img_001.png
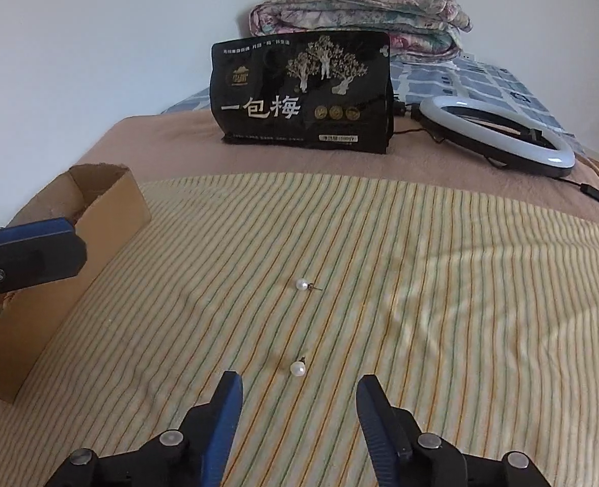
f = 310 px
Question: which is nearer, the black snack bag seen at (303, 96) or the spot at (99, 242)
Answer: The spot at (99, 242)

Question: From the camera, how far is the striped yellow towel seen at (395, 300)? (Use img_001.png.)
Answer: Roughly 197 millimetres

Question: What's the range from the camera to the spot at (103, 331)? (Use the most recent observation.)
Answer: Roughly 206 millimetres

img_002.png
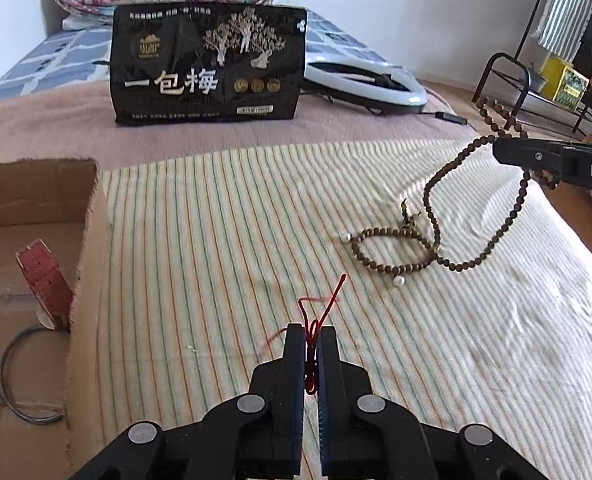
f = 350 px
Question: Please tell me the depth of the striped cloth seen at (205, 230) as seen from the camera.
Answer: Roughly 274 millimetres

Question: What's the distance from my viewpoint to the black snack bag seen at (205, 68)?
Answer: Roughly 363 millimetres

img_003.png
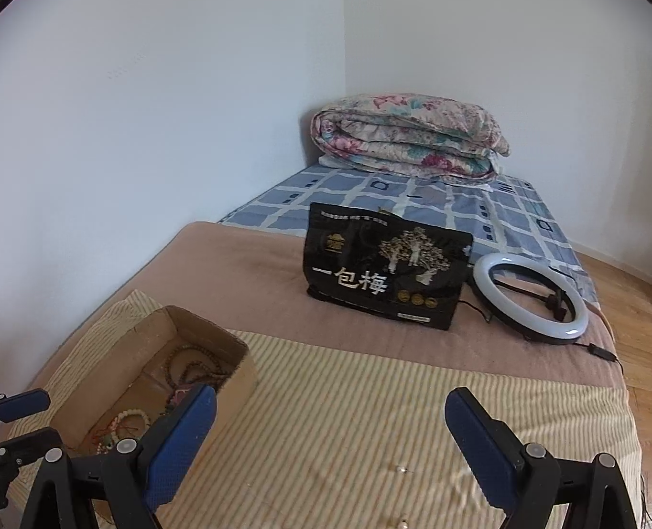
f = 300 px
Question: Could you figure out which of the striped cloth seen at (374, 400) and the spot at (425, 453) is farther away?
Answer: The striped cloth seen at (374, 400)

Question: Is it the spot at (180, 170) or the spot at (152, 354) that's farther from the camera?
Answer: The spot at (180, 170)

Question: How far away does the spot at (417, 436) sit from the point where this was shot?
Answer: Roughly 266 millimetres

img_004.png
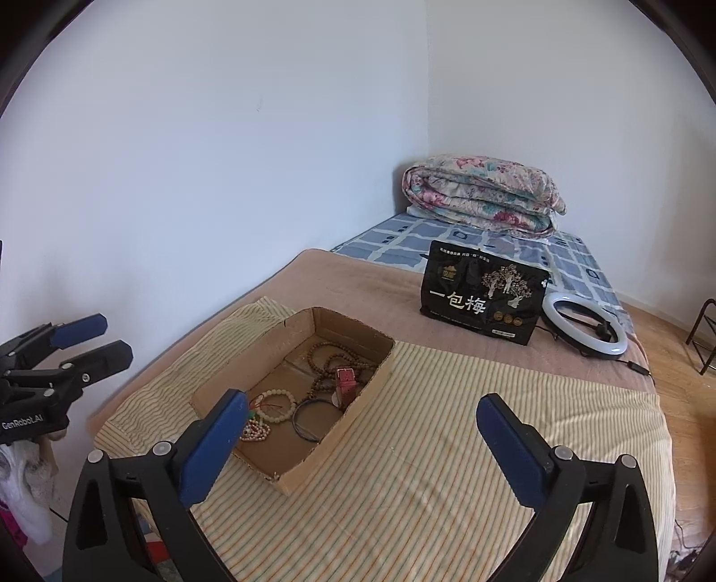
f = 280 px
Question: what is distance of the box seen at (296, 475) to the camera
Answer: Roughly 243 millimetres

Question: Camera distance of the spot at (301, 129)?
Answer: Roughly 606 millimetres

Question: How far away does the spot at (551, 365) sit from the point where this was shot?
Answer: Roughly 411 millimetres

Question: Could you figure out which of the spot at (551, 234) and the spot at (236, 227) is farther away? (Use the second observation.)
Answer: The spot at (551, 234)

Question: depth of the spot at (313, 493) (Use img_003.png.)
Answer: Roughly 220 millimetres

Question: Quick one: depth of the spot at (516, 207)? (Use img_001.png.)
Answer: Roughly 256 millimetres

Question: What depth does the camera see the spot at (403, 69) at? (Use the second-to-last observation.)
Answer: Roughly 1215 millimetres

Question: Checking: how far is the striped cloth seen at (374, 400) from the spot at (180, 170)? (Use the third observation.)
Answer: Roughly 643 millimetres

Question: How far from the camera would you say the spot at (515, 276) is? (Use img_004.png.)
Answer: Roughly 436 millimetres

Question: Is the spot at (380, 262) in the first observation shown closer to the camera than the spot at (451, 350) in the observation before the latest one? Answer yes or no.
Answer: Yes

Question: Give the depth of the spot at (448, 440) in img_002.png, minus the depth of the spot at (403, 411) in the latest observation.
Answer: -293 millimetres

